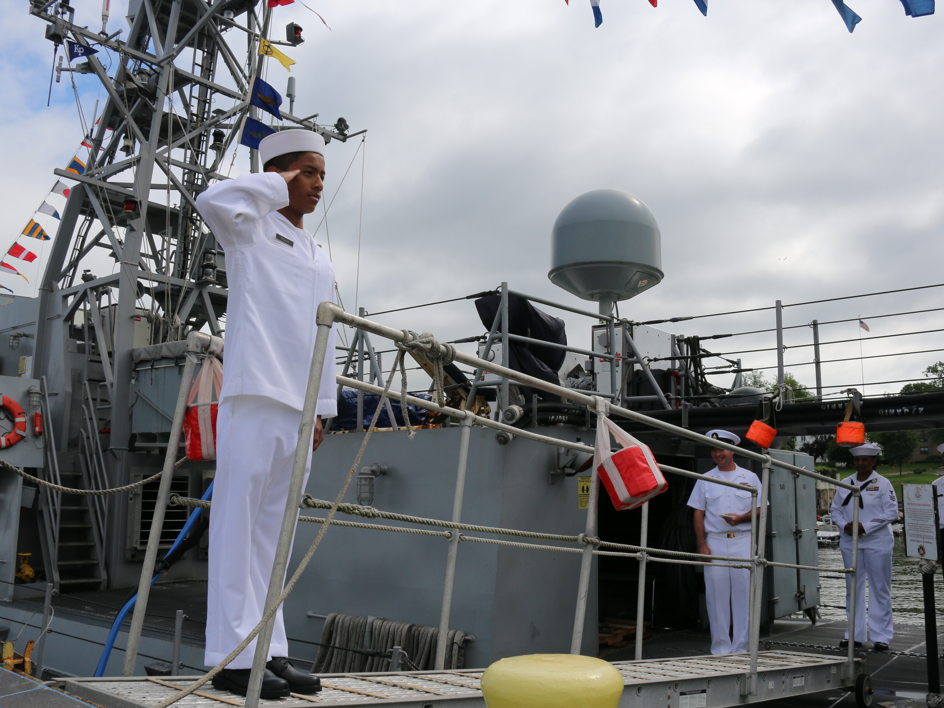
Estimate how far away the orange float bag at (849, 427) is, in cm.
613.3
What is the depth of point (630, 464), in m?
2.703
